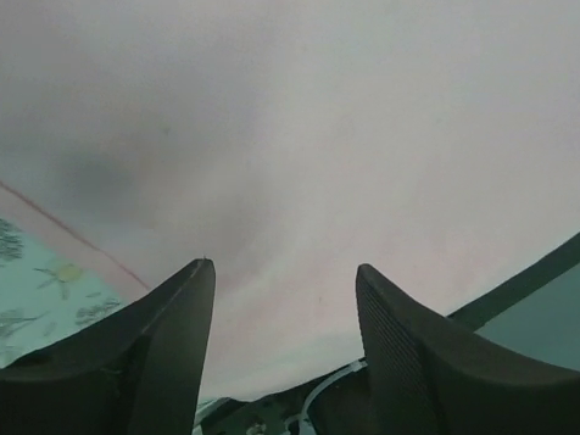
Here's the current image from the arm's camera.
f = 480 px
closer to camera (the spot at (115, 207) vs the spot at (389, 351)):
The spot at (389, 351).
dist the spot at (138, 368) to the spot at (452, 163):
20.5 cm.
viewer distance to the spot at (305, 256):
25.0 cm.
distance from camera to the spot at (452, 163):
24.5 cm.
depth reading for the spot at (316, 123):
19.8 cm.
